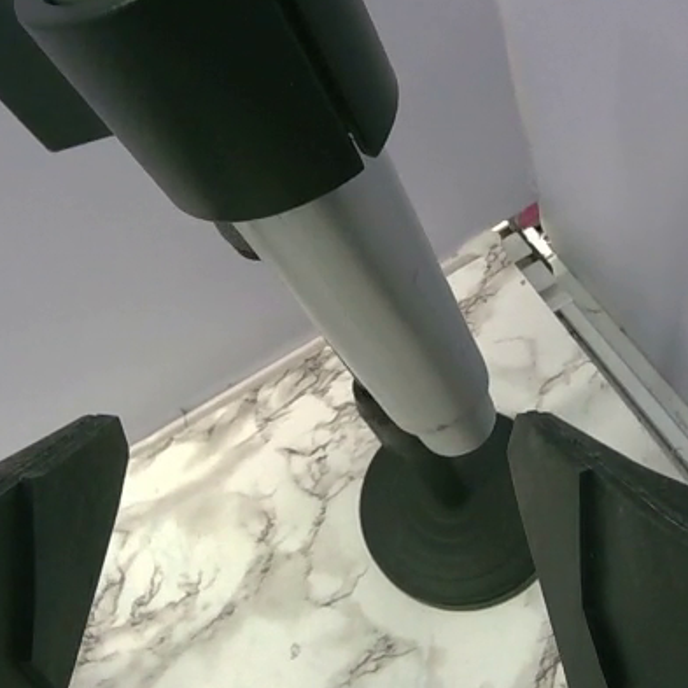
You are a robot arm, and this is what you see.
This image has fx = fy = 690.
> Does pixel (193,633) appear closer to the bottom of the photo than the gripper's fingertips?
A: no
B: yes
B
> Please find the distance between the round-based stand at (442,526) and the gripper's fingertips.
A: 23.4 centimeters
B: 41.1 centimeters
A
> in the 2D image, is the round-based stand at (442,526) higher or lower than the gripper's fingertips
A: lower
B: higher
A
